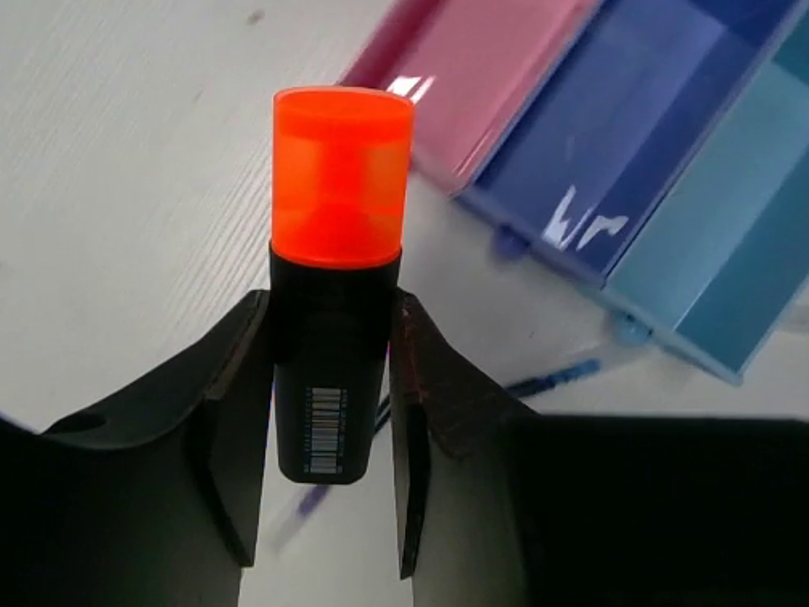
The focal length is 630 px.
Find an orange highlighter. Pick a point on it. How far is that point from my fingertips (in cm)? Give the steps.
Where the fingertips would meet: at (333, 305), depth ≈ 14.9 cm
Orange highlighter: at (341, 155), depth ≈ 11.7 cm
Ahead = object depth − fingertip depth = 11.7 − 14.9 = -3.2 cm
Right of the fingertips ≈ 0.3 cm
Down from the fingertips ≈ -3.1 cm
Straight-line distance = √(ahead² + right² + down²) = √((-3.2)² + 0.3² + (-3.1)²) = 4.5 cm
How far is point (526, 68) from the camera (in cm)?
34.5
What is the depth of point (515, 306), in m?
0.352
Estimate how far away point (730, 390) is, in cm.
34.6
